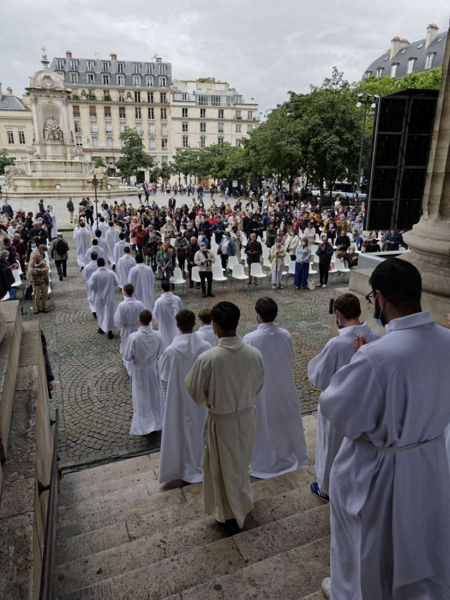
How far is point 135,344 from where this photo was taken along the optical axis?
5719mm

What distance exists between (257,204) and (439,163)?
36098 mm

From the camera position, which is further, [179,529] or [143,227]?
[143,227]

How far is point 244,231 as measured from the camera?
2027 cm

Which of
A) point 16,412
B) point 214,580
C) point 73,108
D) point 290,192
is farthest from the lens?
point 73,108

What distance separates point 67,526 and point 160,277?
1012 cm

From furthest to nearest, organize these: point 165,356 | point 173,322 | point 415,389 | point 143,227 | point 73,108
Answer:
point 73,108
point 143,227
point 173,322
point 165,356
point 415,389

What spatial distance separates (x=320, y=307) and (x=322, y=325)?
147 centimetres

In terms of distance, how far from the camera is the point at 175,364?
4660 mm

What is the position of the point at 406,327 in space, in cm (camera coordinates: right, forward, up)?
(90, 206, -14)

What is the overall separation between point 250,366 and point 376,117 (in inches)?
258

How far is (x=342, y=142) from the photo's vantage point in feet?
94.6

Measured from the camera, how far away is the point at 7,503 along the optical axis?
7.77 ft

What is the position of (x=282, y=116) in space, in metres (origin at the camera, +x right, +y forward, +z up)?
(4.43, 31.67, 14.08)

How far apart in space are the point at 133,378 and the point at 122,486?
1779 mm

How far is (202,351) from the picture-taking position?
15.7ft

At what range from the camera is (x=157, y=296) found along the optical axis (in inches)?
501

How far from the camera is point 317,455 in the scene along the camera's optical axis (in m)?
4.01

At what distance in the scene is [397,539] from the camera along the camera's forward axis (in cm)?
212

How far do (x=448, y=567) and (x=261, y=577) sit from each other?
1.14 meters

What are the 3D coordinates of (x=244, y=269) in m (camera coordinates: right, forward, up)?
(0.76, 15.90, 1.16)

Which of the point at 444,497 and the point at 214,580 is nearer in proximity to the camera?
the point at 444,497

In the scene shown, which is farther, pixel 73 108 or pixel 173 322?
pixel 73 108
